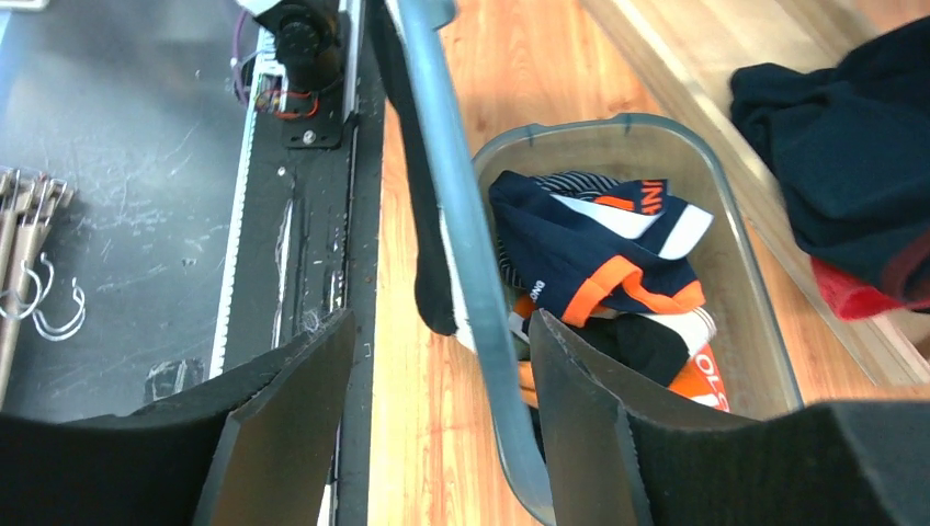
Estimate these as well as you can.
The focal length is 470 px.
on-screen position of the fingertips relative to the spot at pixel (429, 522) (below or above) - Above.
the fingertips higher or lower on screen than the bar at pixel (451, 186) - Lower.
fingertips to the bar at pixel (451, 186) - 4.2 centimetres.
